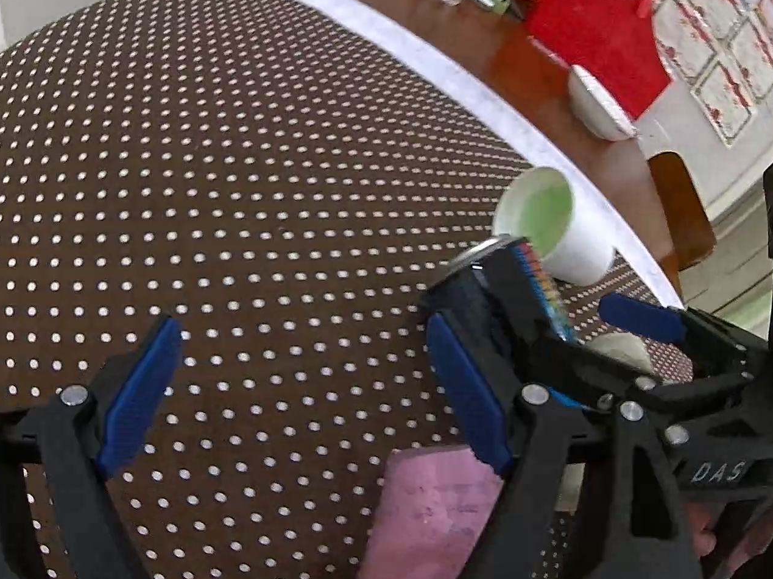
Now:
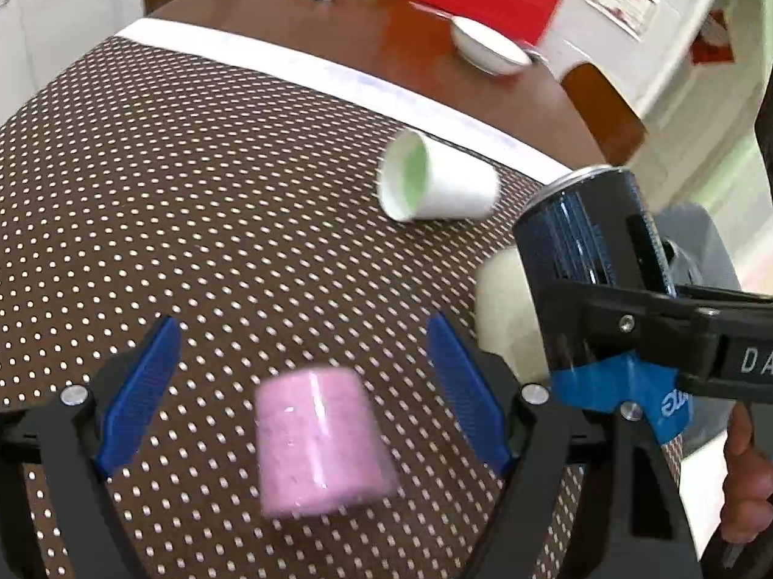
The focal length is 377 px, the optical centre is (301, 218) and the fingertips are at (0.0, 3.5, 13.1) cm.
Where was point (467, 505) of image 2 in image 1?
out of view
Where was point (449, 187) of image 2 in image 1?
[576, 245]
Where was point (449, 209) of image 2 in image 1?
[564, 269]
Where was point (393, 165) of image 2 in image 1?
[518, 195]
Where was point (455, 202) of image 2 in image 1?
[574, 264]
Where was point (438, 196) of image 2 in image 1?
[561, 250]
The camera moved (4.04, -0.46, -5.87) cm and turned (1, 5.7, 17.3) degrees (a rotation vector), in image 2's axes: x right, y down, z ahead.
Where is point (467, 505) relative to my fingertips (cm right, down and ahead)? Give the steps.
Same point in image 1: out of view, so can't triangulate
Depth by eye ≈ 17.1 cm
Right of the camera ≈ 10.6 cm
Down from the camera ≈ 18.4 cm
From the fingertips = (right, down, depth) - fingertips = (10.6, 18.4, 17.1) - (0.0, 3.5, 13.1) = (10.6, 14.9, 4.0) cm
Between the fingers? no
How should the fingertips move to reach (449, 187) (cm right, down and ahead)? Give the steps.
Same point in image 1: (576, 245)
Lens distortion: too large to triangulate
Depth by eye ≈ 26.9 cm
Right of the camera ≈ 11.2 cm
Down from the camera ≈ -2.4 cm
From the fingertips = (right, down, depth) - fingertips = (11.2, -2.4, 26.9) - (0.0, 3.5, 13.1) = (11.2, -5.9, 13.8) cm
Between the fingers? no
